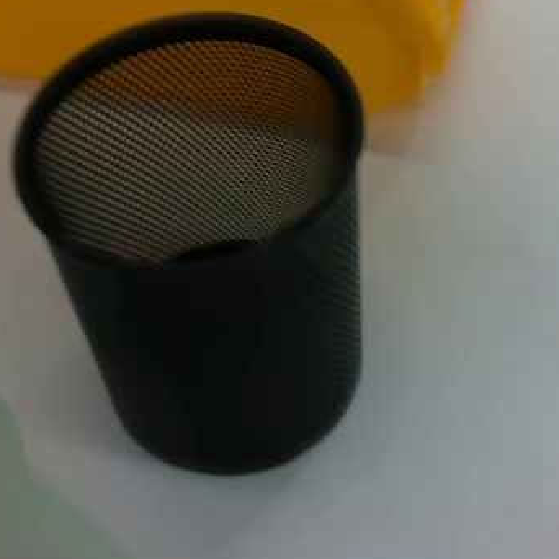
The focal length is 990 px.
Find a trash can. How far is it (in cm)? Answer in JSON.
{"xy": [188, 151], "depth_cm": 28.9}
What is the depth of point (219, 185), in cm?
30.2
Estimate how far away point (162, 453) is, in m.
0.285
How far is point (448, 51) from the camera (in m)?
0.389
